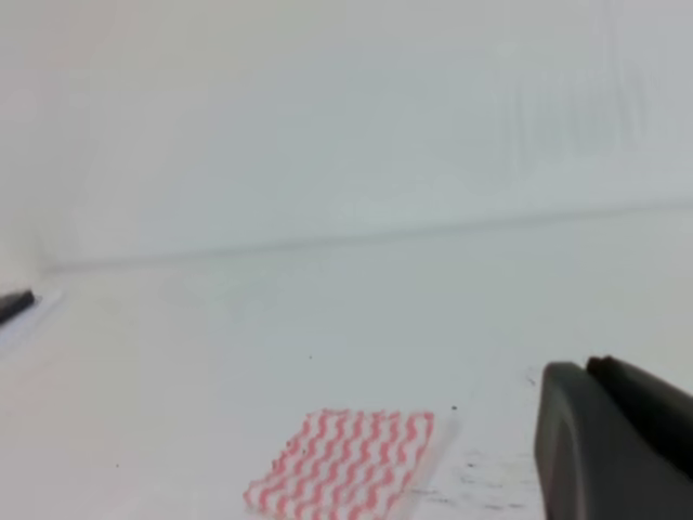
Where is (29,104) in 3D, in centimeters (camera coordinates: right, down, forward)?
(-35.4, -20.3, 77.2)

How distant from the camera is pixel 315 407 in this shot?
48.3 cm

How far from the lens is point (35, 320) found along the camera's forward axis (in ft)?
2.63

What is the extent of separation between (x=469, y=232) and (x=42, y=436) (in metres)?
0.44

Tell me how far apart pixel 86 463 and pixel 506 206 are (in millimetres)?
443

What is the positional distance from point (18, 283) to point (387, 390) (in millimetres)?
647

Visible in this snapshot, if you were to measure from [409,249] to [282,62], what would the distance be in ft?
0.75

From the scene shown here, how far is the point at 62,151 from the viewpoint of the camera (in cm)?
78.9

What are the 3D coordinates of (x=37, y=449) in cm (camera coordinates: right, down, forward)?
(-24.0, 13.7, 53.7)

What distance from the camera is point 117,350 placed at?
660mm

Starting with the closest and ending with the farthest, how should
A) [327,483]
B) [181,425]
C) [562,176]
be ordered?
1. [327,483]
2. [181,425]
3. [562,176]

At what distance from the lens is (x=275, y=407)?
0.50 m

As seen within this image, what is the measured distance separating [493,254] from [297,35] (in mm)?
280

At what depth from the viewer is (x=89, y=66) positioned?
2.379 feet

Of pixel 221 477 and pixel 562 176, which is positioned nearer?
pixel 221 477

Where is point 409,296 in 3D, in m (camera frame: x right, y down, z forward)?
(0.068, 0.016, 0.597)

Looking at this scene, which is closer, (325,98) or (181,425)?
(181,425)

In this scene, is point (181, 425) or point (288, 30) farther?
point (288, 30)

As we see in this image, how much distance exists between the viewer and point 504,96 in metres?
0.60

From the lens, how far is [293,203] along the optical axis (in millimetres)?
728

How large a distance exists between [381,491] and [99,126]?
561 millimetres

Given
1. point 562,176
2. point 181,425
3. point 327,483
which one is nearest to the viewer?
point 327,483

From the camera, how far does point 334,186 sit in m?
0.70
